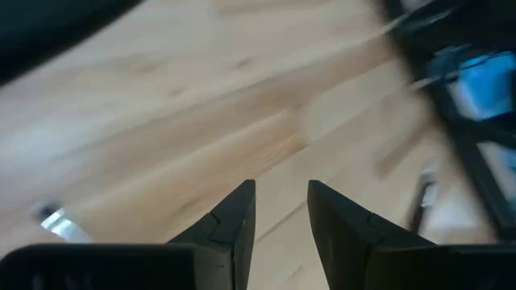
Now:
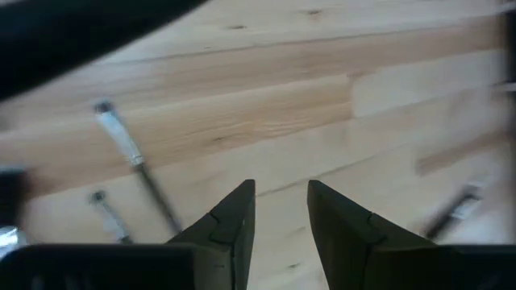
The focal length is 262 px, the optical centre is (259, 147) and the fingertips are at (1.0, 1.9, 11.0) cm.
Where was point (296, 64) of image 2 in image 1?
[241, 110]
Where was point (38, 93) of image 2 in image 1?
out of view
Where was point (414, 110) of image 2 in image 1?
[357, 122]
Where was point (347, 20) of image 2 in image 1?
[274, 63]
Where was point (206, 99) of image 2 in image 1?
[163, 168]
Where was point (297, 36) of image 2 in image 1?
[234, 87]
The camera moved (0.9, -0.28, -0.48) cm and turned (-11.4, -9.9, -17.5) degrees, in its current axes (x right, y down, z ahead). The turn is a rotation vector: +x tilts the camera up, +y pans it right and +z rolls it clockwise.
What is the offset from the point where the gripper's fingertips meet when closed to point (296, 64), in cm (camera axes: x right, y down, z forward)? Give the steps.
In image 1: (241, 110)
Lens distortion: small
Without the rotation = (241, 110) rotated by (11.4, 9.9, 17.5) degrees = (307, 58)
Disparity in x = 307 − 296 = 11 px
Pixels from centre = 307 − 259 = 48 px
Depth = (focal length × move right − pixels from centre × move ahead) / disparity = (262 × 0.9 − 48 × (-0.48)) / 11 = (235.8 − (-23.04)) / 11 = 258.84 / 11 = 23.5 cm
Right of the camera = (x − centre x) × depth / focal length = (296 − 259) × 23.5 / 262 = 3.3 cm
Down from the camera = (y − centre y) × depth / focal length = (64 − 147) × 23.5 / 262 = -7.4 cm
From the fingertips = (right, down, depth) − fingertips = (3.3, -7.4, 23.5) − (1.0, 1.9, 11.0) = (2.3, -9.3, 12.5) cm
If I closed now, would that point be between the fingertips? no
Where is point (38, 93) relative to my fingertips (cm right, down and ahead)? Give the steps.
In image 1: out of view, so can't triangulate
Estimated depth ≈ 16.0 cm
Right of the camera ≈ -13.7 cm
Down from the camera ≈ -3.3 cm
From the fingertips = (right, down, depth) − fingertips = (-13.7, -3.3, 16.0) − (1.0, 1.9, 11.0) = (-14.7, -5.2, 5.0) cm
If I closed now, would that point be between the fingertips? no
